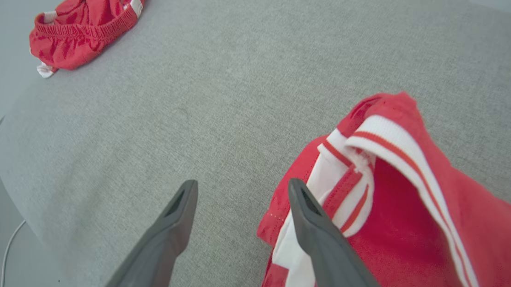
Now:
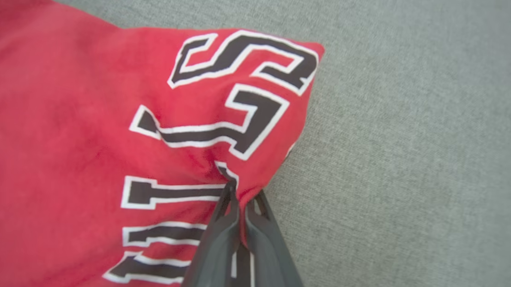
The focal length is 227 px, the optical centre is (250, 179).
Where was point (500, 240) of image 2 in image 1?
out of view
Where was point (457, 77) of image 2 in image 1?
out of view
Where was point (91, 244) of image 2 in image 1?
out of view
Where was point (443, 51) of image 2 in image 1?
out of view
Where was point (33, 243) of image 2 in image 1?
out of view
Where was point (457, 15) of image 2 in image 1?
out of view
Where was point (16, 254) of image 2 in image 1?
out of view
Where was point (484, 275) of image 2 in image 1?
out of view
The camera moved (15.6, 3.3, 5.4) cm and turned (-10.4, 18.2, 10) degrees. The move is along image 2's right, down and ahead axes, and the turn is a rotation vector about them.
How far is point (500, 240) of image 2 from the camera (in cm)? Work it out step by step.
Same point in image 1: out of view, so can't triangulate
Depth ≈ 12.3 cm
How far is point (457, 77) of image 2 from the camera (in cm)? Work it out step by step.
Same point in image 1: out of view, so can't triangulate
Depth ≈ 13.6 cm
